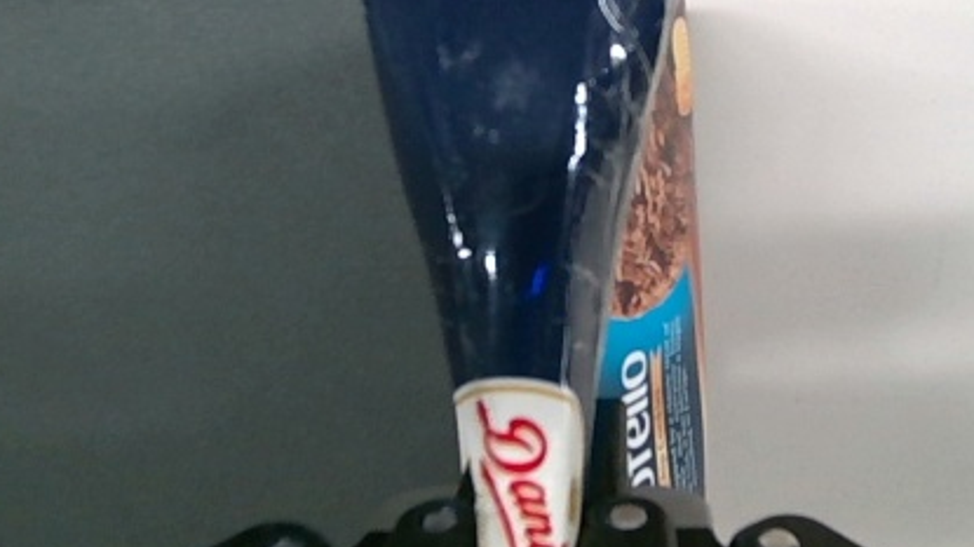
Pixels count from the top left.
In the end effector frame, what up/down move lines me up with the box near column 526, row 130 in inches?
2.5 inches up
